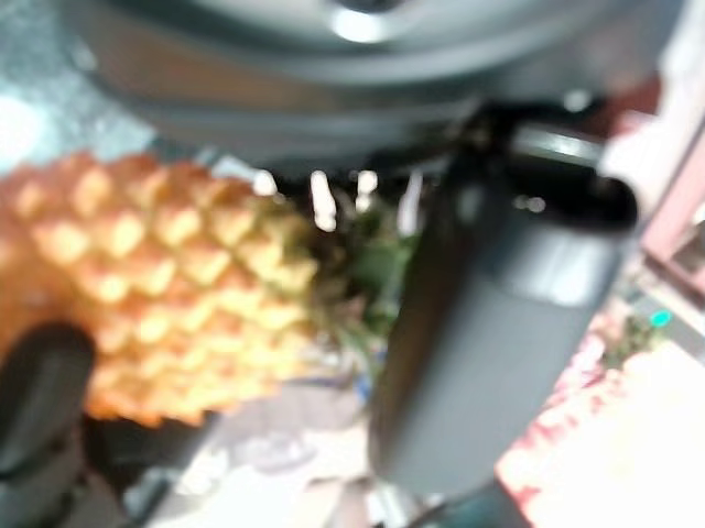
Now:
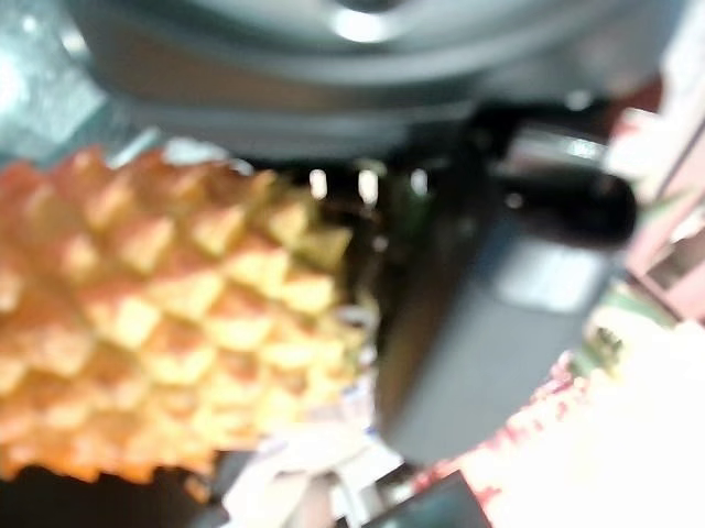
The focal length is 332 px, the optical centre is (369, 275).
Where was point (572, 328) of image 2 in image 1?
on the gripper
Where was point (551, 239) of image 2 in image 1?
on the gripper
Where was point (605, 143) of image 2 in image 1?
on the gripper
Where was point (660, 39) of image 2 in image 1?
on the gripper
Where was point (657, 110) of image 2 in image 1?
on the gripper
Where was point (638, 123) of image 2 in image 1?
on the gripper
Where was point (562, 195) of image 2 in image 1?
on the gripper
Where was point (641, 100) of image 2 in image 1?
on the gripper
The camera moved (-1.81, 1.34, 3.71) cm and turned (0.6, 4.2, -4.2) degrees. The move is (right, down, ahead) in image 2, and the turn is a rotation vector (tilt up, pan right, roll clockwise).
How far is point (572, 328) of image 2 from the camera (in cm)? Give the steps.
In image 1: it moves with the camera, so can't triangulate
Estimated depth ≈ 6.1 cm
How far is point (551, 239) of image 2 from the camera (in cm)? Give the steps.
In image 1: it moves with the camera, so can't triangulate
Estimated depth ≈ 5.2 cm
